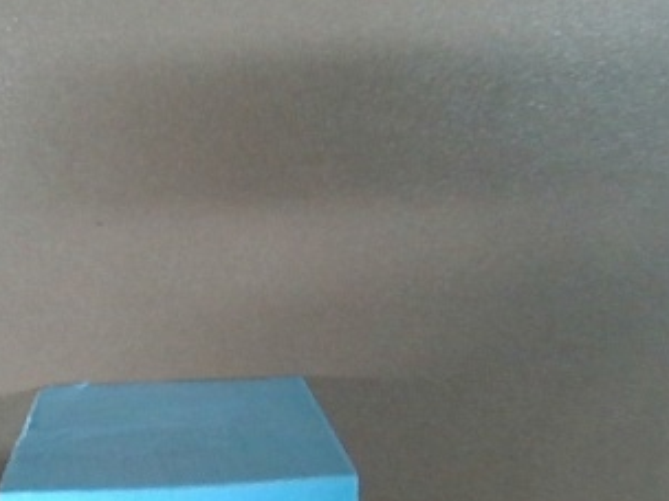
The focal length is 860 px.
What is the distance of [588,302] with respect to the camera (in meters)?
0.210

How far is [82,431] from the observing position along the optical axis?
6.24 inches

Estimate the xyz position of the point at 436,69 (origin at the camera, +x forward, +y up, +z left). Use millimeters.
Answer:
(194, 39, -21)

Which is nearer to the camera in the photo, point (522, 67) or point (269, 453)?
point (269, 453)

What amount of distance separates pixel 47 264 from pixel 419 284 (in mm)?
84

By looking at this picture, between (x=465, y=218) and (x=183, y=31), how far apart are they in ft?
0.244

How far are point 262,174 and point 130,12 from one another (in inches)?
1.71

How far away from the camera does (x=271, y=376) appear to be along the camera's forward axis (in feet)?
0.640

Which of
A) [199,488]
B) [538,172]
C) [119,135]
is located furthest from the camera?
[538,172]

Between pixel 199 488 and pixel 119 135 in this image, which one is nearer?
pixel 199 488

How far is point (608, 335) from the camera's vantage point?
21.2 centimetres

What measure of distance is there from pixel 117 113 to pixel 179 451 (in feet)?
0.243

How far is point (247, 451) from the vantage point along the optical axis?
15.1cm

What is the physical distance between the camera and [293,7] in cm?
18.5

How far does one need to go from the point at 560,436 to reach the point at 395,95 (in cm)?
9.1

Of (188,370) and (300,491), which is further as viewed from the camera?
(188,370)

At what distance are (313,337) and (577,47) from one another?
8.5cm

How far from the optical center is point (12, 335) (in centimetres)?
18.0

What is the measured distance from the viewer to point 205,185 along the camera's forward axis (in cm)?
18.6

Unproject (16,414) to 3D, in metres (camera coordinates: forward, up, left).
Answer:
(0.183, -0.037, 0.072)

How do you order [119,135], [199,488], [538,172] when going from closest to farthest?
[199,488], [119,135], [538,172]

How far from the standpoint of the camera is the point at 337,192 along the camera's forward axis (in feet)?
0.633

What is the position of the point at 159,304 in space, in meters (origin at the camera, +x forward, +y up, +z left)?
(0.187, -0.012, 0.039)
